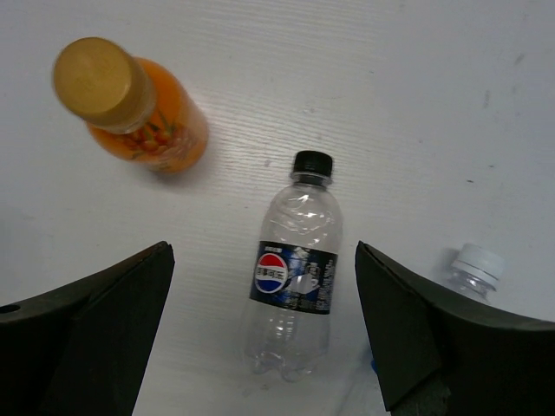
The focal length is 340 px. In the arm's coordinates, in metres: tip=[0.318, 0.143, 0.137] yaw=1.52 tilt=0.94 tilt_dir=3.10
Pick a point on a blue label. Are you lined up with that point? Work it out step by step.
Blue label: at (293, 276)
Spot straight below the gripper: (268, 243)
Gap right in the picture ≈ 0.017 m
Gap up in the picture ≈ -0.020 m
Picture right, in the arm's axes = (cos(yaw), sin(yaw)) = (cos(1.52), sin(1.52)) = (0.051, 0.999)
Picture up, in the arm's axes = (-sin(yaw), cos(yaw)) = (-0.999, 0.051)
Move = gap right × picture right + gap up × picture up = 0.017 × (0.051, 0.999) + (-0.020) × (-0.999, 0.051) = (0.021, 0.016) m
Goal = tip + move = (0.318, 0.143) + (0.021, 0.016) = (0.339, 0.159) m
Distance to move = √(0.021² + 0.016²) = 0.026 m
Lined up (within 0.02 m)? 0.026 ≥ 0.02, so no
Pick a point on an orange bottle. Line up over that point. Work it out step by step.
Orange bottle: at (137, 110)
Spot straight below the gripper: (268, 243)
Gap right in the picture ≈ -0.066 m
Gap up in the picture ≈ 0.069 m
Picture right, in the arm's axes = (cos(yaw), sin(yaw)) = (cos(1.52), sin(1.52)) = (0.051, 0.999)
Picture up, in the arm's axes = (-sin(yaw), cos(yaw)) = (-0.999, 0.051)
Move = gap right × picture right + gap up × picture up = -0.066 × (0.051, 0.999) + 0.069 × (-0.999, 0.051) = (-0.072, -0.062) m
Goal = tip + move = (0.318, 0.143) + (-0.072, -0.062) = (0.246, 0.081) m
Distance to move = √((-0.072)² + (-0.062)²) = 0.095 m
Lined up already (within 0.02 m)? 0.095 ≥ 0.02, so no
